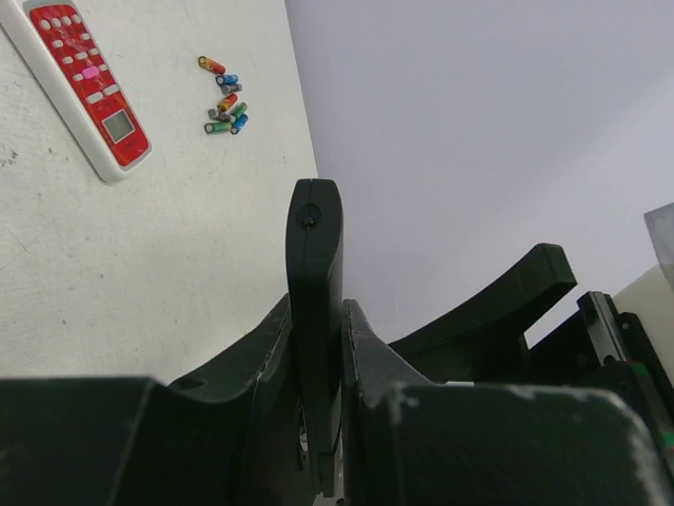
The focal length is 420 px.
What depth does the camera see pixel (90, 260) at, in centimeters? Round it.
25 cm
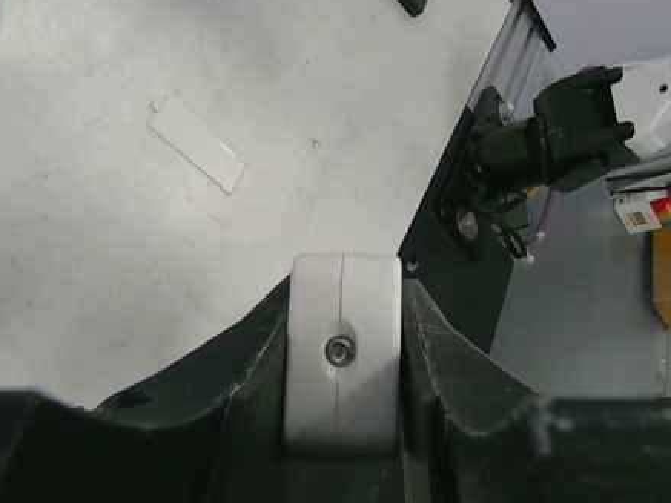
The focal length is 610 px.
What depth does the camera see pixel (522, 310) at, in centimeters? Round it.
58 cm
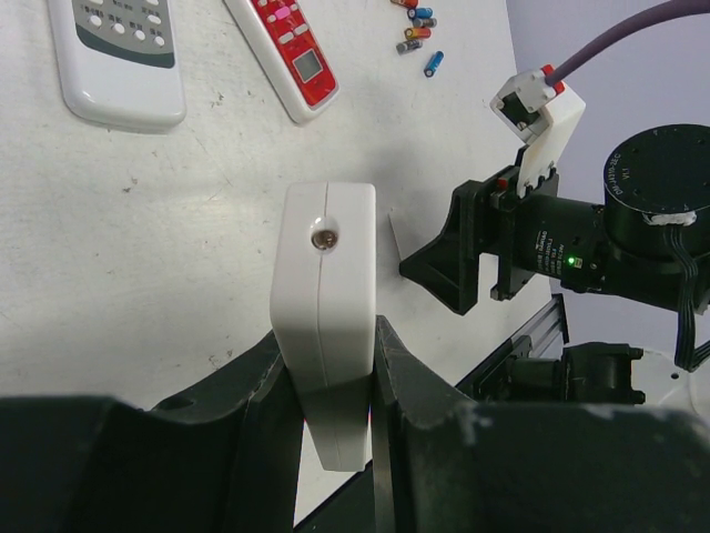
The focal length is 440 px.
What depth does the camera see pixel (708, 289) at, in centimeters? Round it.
25 cm
